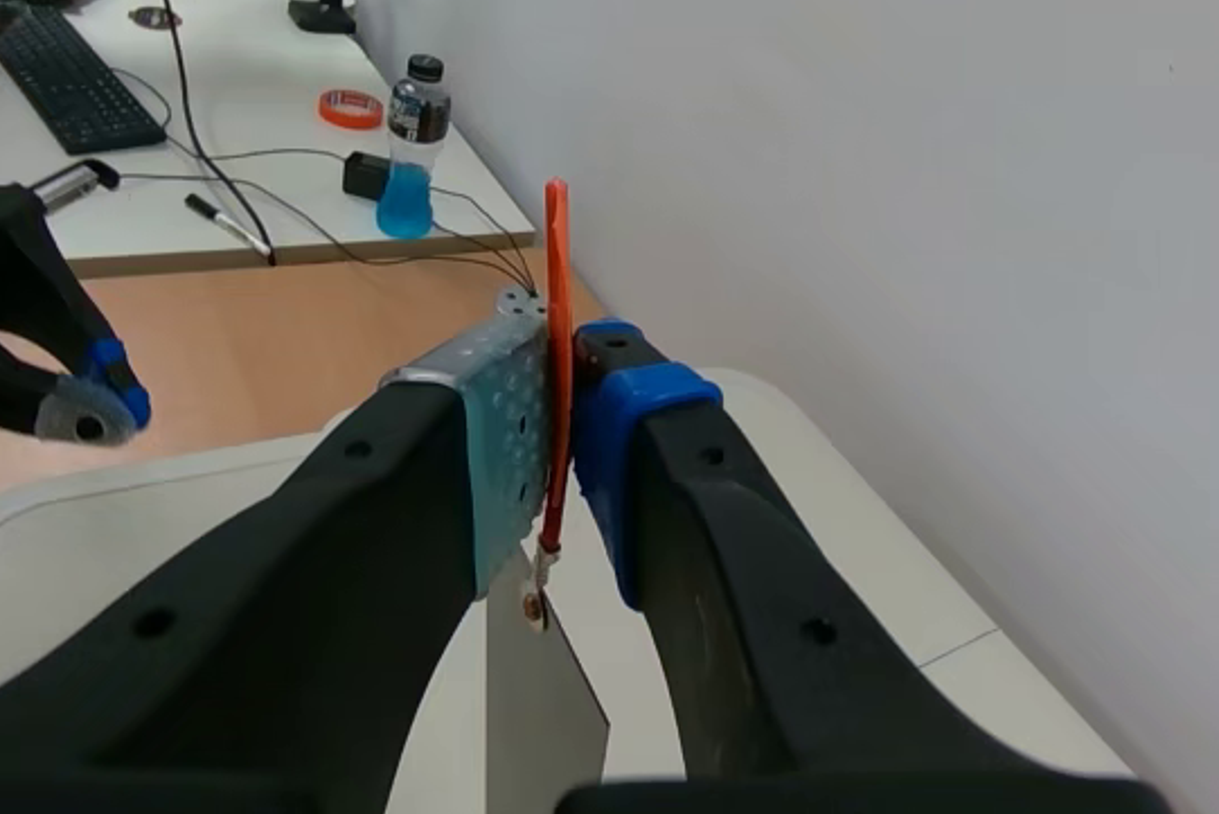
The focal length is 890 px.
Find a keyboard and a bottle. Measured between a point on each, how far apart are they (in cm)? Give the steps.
Keyboard: pixel (75, 91), depth: about 109.7 cm
Bottle: pixel (420, 111), depth: about 98.4 cm
Gap in the image plane: about 47.0 cm
Depth gap = 109.7 - 98.4 = 11.3 cm
Distance = sqrt(gap in the image plane^2 + depth gap^2) = sqrt(47.0^2 + 11.3^2) = 48.3 cm
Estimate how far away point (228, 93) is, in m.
1.23
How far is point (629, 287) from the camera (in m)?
1.05
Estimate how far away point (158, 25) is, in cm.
132.9
